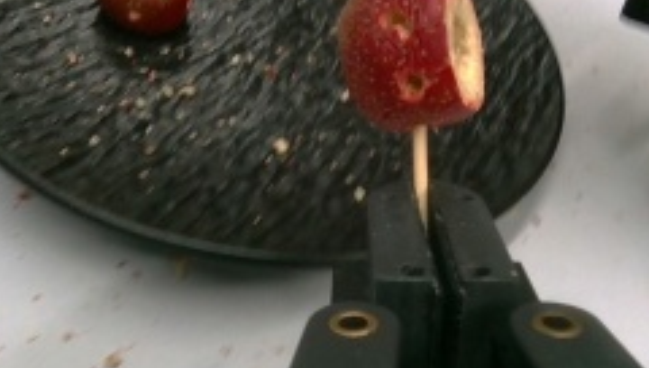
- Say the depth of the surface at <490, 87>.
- Approx. 8.3 in
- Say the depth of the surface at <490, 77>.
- Approx. 8.4 in
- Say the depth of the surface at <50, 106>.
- Approx. 6.3 in
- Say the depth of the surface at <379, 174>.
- Approx. 6.9 in
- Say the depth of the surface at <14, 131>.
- Approx. 5.9 in
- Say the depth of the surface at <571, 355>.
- Approx. 2.4 in
